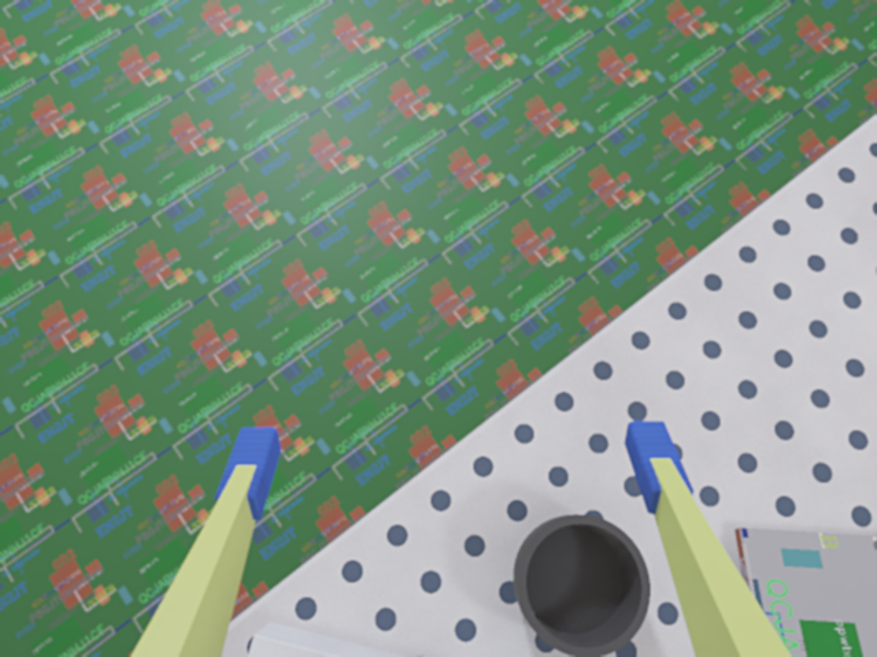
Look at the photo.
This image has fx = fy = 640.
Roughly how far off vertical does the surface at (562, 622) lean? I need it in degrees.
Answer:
89°
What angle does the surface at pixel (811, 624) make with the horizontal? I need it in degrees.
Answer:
14°
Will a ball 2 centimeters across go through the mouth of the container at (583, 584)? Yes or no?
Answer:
Yes
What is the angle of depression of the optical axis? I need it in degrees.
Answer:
75°
